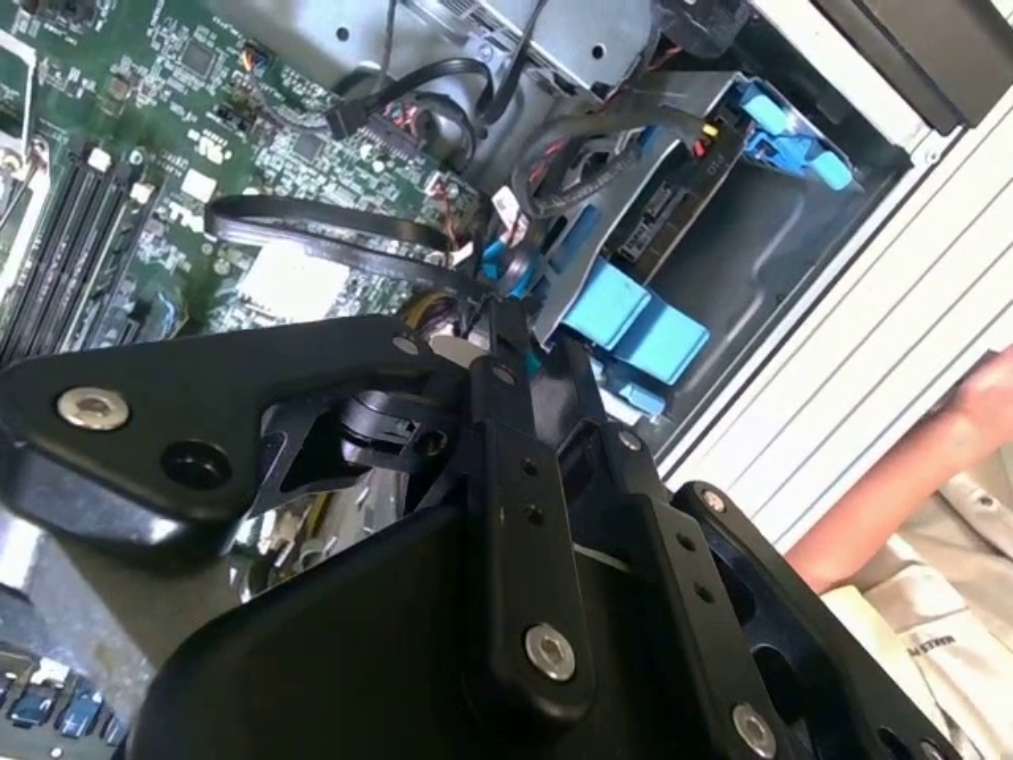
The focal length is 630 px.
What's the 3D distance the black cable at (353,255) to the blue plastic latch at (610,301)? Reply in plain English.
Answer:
Taking depth into account, the black cable at (353,255) and the blue plastic latch at (610,301) are 9.5 cm apart.
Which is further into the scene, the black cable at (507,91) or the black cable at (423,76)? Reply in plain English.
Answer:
For the black cable at (507,91) versus the black cable at (423,76), the deeper object is the black cable at (423,76).
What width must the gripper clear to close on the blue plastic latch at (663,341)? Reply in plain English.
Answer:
The breadth of the blue plastic latch at (663,341) is about 2.5 cm.
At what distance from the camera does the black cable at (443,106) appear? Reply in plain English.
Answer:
The black cable at (443,106) is at a depth of 30.5 cm.
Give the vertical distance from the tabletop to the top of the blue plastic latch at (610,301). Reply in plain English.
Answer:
The top of the blue plastic latch at (610,301) is 15.1 cm above the tabletop.
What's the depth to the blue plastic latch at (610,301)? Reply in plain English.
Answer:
From where the picture was taken, the blue plastic latch at (610,301) is about 22.5 cm away.
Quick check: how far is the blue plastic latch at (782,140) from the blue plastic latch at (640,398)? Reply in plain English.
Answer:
A string stretched from the blue plastic latch at (782,140) to the blue plastic latch at (640,398) would measure 10.9 cm.
